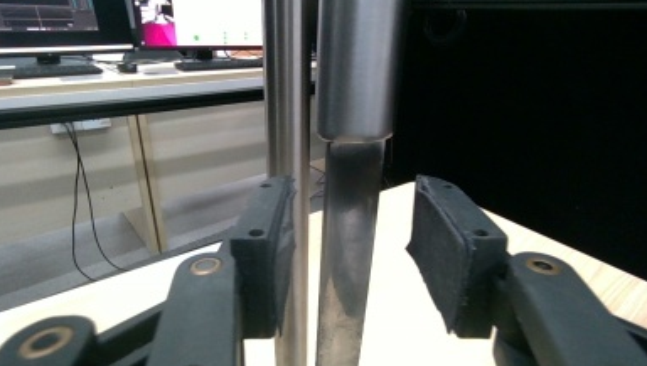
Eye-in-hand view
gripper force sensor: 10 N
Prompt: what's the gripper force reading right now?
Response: 10 N

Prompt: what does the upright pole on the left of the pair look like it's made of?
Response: shiny metal, maybe steel

Prompt: Let me know the depth of the spot seen at (349,189). Answer in meters. Round it.
Response: 0.1 m

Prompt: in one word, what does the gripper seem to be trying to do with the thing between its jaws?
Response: grasping

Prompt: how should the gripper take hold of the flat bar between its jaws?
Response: center it, then close gently

